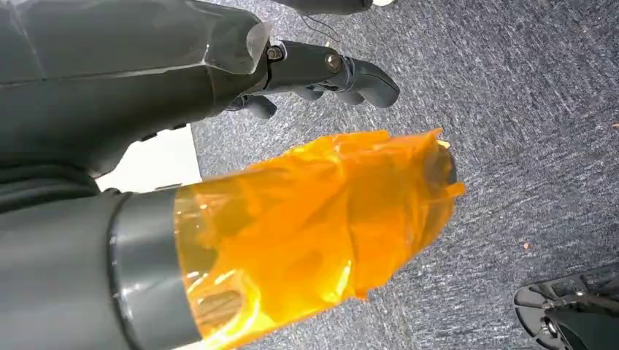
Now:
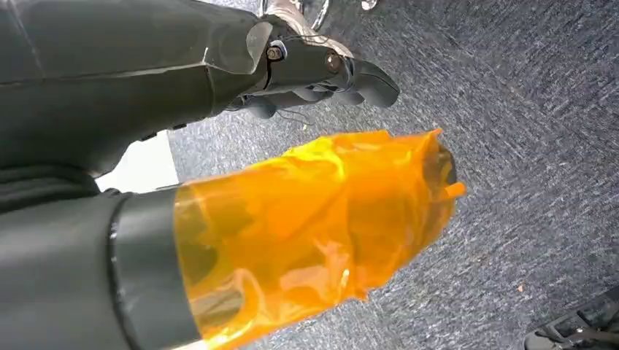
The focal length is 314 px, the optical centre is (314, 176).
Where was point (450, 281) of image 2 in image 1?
[455, 227]
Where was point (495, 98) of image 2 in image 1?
[559, 37]
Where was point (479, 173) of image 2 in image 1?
[515, 123]
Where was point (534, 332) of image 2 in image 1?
[528, 287]
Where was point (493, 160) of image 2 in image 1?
[535, 112]
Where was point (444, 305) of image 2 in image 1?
[442, 249]
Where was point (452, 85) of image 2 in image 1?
[510, 15]
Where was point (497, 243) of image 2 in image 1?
[514, 198]
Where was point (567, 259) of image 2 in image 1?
[586, 224]
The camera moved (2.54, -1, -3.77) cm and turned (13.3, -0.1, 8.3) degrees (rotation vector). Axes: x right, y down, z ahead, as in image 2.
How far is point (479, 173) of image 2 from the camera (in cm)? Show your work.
Same point in image 1: (515, 123)
Lens distortion: small
Without the rotation = (515, 123) rotated by (-13.3, 0.1, -8.3) degrees = (507, 168)
Disparity in x = 507 - 479 = 28 px
Pixels from centre = 507 - 314 = 193 px
Depth = (focal length · move right - pixels from centre · move ahead) / disparity = (314 · 2.54 - 193 · (-3.77)) / 28 = (797.56 - (-727.61)) / 28 = 1525.17 / 28 = 54.5 cm
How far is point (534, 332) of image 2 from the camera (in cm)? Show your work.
Same point in image 1: (528, 287)
Lens distortion: small
Without the rotation = (528, 287) rotated by (-13.3, 0.1, -8.3) degrees = (573, 340)
Disparity in x = 573 - 534 = 39 px
Pixels from centre = 573 - 314 = 259 px
Depth = (focal length · move right - pixels from centre · move ahead) / disparity = (314 · 2.54 - 259 · (-3.77)) / 39 = (797.56 - (-976.43)) / 39 = 1773.99 / 39 = 45.5 cm
